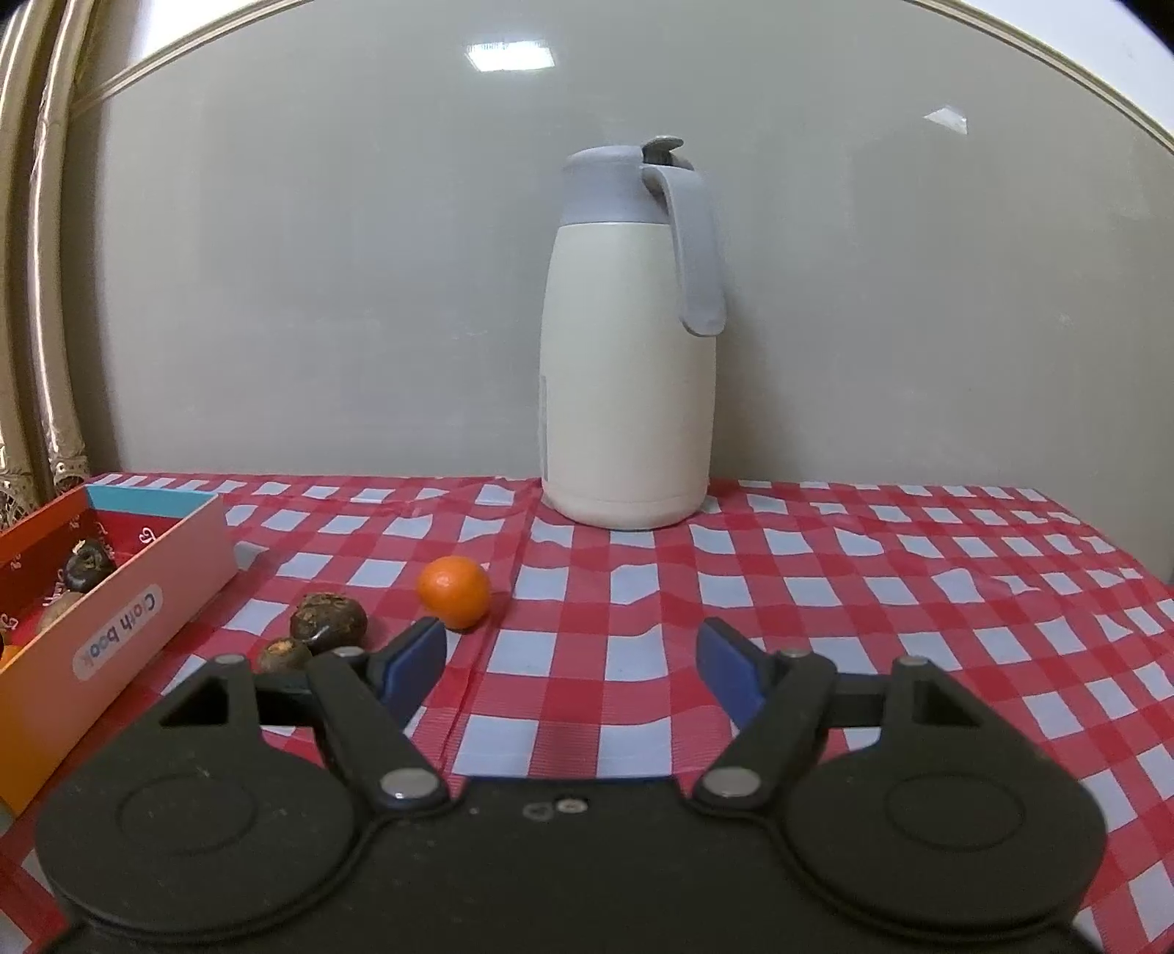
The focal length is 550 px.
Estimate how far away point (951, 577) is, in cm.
30.9
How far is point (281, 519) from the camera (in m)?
0.400
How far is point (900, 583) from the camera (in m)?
0.306
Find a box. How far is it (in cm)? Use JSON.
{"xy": [169, 541], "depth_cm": 24.6}
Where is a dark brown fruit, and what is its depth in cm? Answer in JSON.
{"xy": [287, 654], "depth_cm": 21.6}
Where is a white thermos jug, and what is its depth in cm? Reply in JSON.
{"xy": [633, 310], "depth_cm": 33.0}
